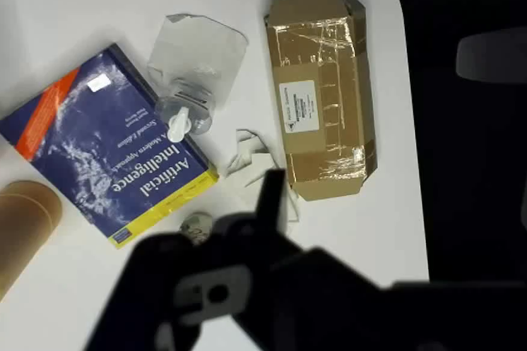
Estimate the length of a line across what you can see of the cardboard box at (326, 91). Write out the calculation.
Actual size ≈ 14.7 cm
Opposite edges: (277, 99), (370, 85)
Size in the image = √((370 − 277)² + (99 − 85)²) = 94 px
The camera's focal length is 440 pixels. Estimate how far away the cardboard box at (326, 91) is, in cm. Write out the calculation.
Distance = focal length × actual size ÷ size in the image = 440 × 14.7 ÷ 94 = 68.8 cm
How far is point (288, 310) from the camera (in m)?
0.10
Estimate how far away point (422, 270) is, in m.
0.84
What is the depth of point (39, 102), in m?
0.59
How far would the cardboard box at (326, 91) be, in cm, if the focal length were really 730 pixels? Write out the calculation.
Distance = focal length × actual size ÷ size in the image = 730 × 14.7 ÷ 94 = 114.2 cm
